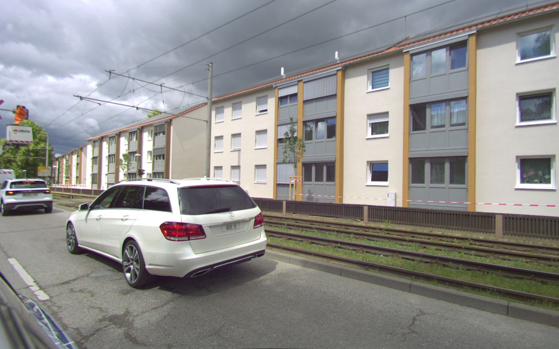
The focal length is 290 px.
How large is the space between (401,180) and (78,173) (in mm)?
62424

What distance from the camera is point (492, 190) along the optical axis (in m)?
12.9

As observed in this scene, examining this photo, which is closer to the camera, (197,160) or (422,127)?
(422,127)

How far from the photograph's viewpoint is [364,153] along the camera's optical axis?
16.9m

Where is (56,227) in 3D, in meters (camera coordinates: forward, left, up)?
(9.15, 6.89, -1.65)

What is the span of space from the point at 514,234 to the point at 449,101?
7784 mm

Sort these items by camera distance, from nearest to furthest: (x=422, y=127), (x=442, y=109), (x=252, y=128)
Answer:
(x=442, y=109) → (x=422, y=127) → (x=252, y=128)

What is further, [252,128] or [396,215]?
[252,128]

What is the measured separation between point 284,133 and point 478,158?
381 inches

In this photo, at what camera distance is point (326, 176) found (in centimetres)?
1812

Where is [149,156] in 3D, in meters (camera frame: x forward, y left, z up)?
(35.53, 15.34, 2.09)

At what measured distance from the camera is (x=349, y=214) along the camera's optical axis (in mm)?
11373

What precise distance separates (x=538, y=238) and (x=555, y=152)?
6.22 metres

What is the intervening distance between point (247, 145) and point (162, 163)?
13.3 metres

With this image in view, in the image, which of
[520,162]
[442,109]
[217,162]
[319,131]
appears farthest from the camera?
[217,162]

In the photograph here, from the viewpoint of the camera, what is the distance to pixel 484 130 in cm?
1315

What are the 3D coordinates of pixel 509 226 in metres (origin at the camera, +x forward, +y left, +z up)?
(8.18, -6.60, -1.44)

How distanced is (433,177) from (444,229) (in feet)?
18.6

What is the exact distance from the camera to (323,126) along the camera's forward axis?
20.1 m

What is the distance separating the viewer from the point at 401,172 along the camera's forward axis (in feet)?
50.8

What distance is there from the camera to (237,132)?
2434cm

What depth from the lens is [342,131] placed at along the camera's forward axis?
691 inches

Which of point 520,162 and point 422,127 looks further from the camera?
point 422,127
